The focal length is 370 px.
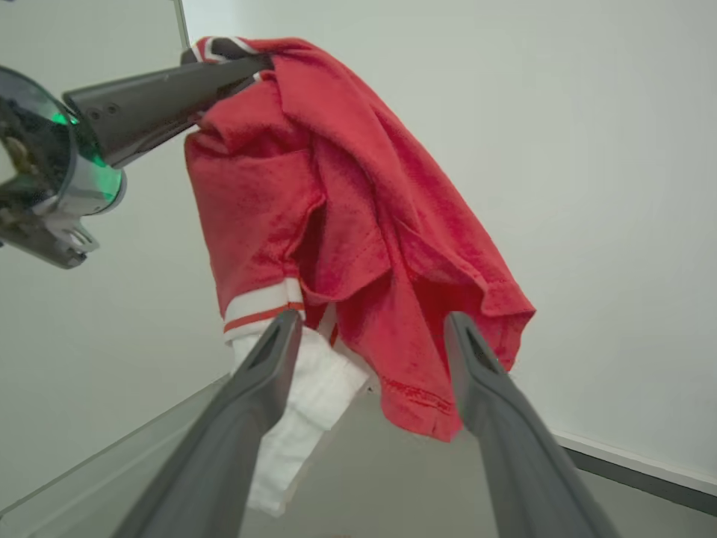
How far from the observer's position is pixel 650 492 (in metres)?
0.56

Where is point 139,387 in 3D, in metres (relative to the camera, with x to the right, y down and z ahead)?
(-0.444, 0.240, 0.735)

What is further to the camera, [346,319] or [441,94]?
[441,94]

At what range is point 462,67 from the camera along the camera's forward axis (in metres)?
0.58

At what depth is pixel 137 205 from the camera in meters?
0.72

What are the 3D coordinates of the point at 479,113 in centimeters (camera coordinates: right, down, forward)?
(19.3, -24.7, 58.4)

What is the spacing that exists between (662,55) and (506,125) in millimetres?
201

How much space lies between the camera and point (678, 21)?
40.7 cm

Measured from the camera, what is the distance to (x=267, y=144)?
152mm

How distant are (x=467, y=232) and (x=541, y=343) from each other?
0.58 metres

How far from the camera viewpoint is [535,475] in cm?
5.7

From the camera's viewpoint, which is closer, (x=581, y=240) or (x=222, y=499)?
(x=222, y=499)

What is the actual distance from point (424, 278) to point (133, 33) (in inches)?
35.41

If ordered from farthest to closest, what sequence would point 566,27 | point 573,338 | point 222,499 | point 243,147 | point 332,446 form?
point 332,446, point 573,338, point 566,27, point 243,147, point 222,499

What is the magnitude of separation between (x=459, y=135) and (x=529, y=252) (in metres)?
0.23

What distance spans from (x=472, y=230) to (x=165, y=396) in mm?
831

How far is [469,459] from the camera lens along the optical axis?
27.42 inches

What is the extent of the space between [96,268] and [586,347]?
0.87 meters

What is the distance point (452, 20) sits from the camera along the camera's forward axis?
56.8cm

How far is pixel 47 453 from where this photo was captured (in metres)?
0.60

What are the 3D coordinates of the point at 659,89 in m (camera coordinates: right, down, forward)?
(0.375, -0.225, 0.436)

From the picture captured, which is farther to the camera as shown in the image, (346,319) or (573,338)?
(573,338)

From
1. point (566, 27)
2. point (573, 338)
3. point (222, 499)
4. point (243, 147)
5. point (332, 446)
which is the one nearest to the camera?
point (222, 499)
